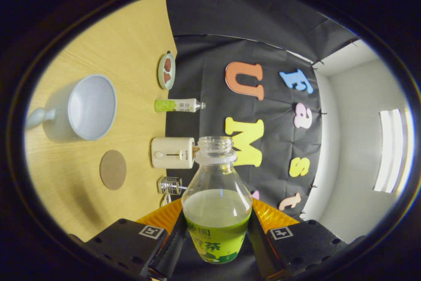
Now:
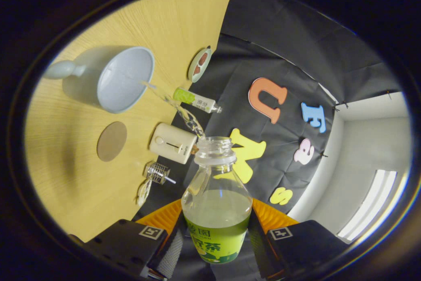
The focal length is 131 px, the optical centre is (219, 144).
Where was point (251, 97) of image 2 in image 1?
[230, 83]
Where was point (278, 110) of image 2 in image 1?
[260, 86]
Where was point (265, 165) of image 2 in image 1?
[271, 141]
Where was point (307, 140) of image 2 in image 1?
[300, 105]
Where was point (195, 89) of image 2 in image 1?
[174, 95]
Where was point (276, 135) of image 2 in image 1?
[269, 109]
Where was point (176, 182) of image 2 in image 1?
hidden
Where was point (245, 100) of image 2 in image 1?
[225, 88]
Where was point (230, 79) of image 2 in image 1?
[201, 74]
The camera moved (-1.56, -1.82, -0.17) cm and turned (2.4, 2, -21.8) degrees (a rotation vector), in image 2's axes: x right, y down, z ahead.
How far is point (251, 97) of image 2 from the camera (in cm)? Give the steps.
In image 1: (230, 83)
Lens distortion: too large to triangulate
Depth ≈ 73.4 cm
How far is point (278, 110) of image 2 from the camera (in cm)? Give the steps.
In image 1: (260, 86)
Lens distortion: too large to triangulate
Depth ≈ 78.9 cm
